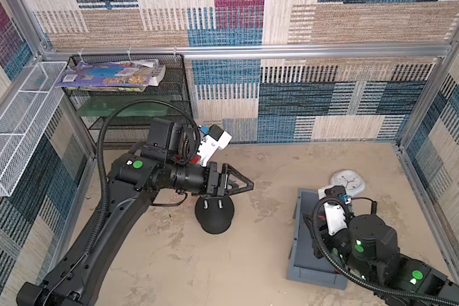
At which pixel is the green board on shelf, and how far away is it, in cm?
(104, 105), 100.0 cm
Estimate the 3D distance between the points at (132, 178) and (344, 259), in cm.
40.6
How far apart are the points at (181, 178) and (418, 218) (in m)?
0.817
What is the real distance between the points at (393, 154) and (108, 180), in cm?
105.8
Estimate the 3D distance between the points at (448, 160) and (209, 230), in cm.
78.2
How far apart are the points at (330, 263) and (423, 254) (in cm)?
63.7
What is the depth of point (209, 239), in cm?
99.6
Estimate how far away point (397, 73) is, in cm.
105.4
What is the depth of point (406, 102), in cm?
114.0
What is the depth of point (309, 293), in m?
0.881
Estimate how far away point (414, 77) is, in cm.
106.1
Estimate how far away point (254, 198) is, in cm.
108.3
